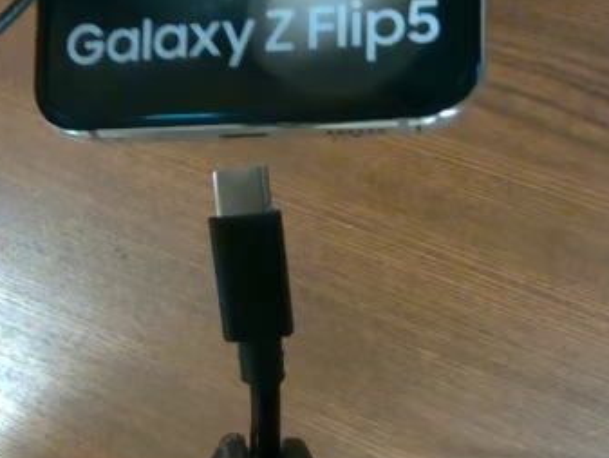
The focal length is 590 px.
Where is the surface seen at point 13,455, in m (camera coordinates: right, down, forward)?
(-0.172, 0.133, 0.331)

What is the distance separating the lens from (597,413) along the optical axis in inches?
10.68

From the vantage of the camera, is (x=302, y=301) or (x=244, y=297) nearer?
(x=244, y=297)

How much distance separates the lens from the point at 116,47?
0.304 feet

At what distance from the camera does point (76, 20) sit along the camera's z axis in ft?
0.308

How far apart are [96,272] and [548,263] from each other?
231 mm

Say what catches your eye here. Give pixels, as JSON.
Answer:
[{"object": "charger cable", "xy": [266, 400]}]

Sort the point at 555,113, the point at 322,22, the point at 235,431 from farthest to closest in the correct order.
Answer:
the point at 235,431 > the point at 555,113 > the point at 322,22

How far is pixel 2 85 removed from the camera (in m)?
0.330

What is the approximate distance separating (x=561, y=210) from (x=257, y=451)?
225 mm

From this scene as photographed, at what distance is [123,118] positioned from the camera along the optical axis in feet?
0.301

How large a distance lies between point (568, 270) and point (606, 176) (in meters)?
0.045

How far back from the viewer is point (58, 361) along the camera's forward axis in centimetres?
32.4

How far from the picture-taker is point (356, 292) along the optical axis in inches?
11.49

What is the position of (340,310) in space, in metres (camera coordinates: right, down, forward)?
(0.018, 0.041, 0.293)

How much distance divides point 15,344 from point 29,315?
20mm

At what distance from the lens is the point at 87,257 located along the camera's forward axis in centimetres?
32.0

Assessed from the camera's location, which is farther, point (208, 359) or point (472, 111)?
point (208, 359)
